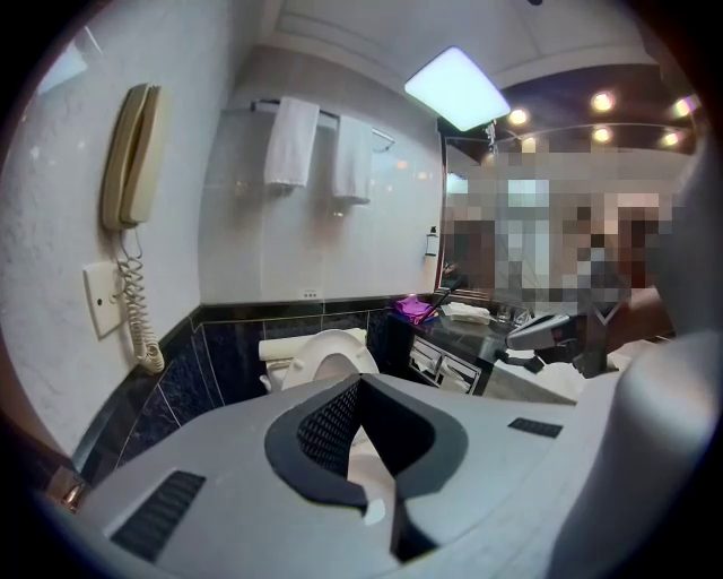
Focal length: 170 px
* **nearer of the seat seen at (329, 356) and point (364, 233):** the seat seen at (329, 356)
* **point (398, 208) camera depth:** 77.9 centimeters
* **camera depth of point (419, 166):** 80.2 centimeters
